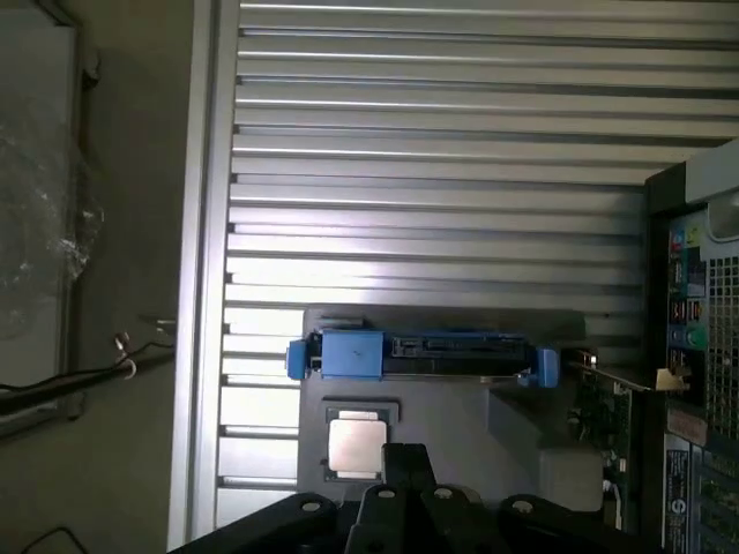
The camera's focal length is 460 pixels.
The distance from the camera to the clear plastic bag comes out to 1057mm.
